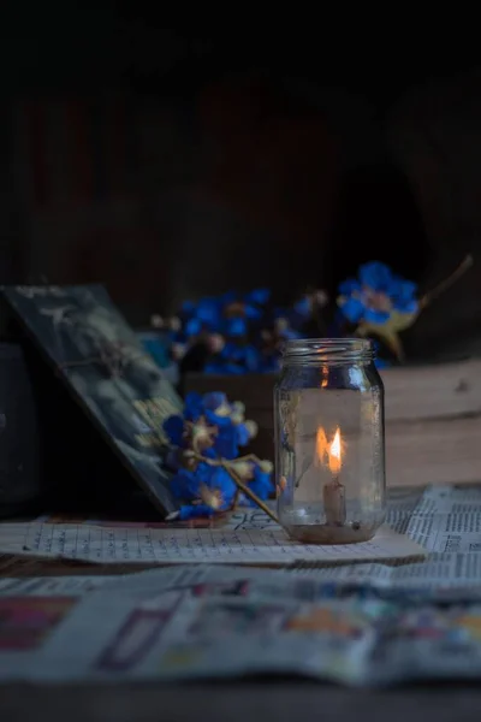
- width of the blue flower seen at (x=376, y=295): 6 centimeters
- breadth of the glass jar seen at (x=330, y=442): 6 centimeters
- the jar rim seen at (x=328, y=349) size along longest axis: 5 centimeters
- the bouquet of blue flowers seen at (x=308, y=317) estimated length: 23 centimeters
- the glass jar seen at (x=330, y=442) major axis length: 12 centimeters
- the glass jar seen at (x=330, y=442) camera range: 103 centimeters
